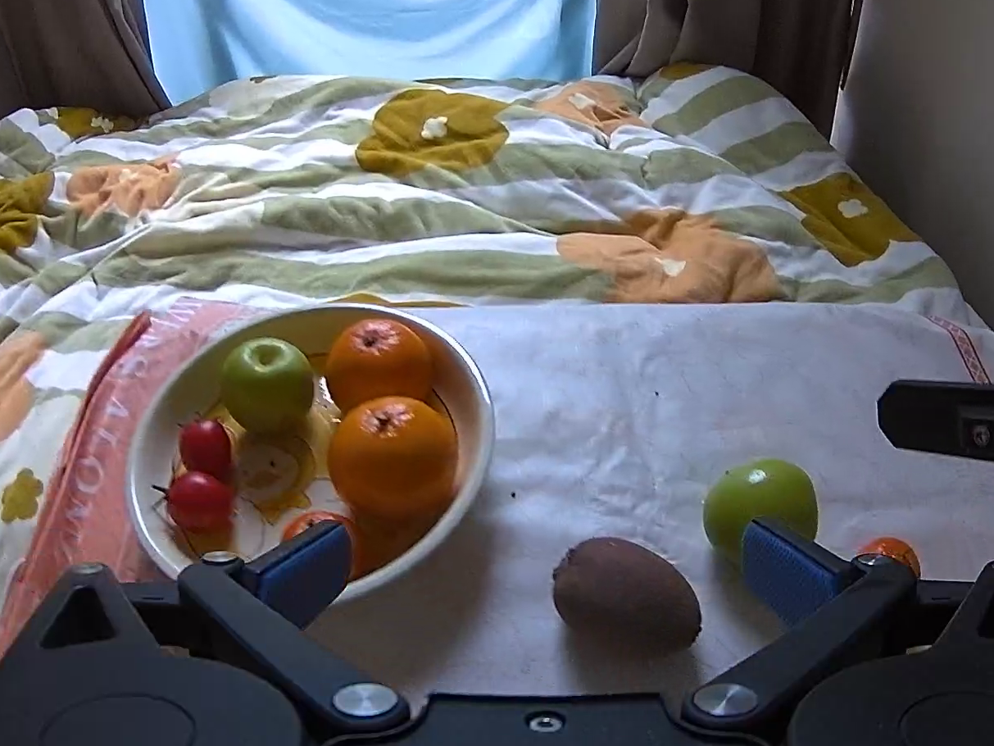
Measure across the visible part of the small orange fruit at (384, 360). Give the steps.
True size ≈ 5.8 cm
Endpoints: (325, 368), (430, 354)
Size in pixels = sqrt((430 - 325)^2 + (368 - 354)^2) = 106 px
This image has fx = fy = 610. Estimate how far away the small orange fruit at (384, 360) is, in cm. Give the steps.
Depth = focal length * true size / size in pixels = 610 * 5.8 / 106 = 33.4 cm
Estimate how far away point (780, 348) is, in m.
0.402
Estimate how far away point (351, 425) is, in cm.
27.0
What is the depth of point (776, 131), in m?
1.002
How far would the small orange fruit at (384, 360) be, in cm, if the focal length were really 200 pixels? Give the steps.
Depth = focal length * true size / size in pixels = 200 * 5.8 / 106 = 10.9 cm
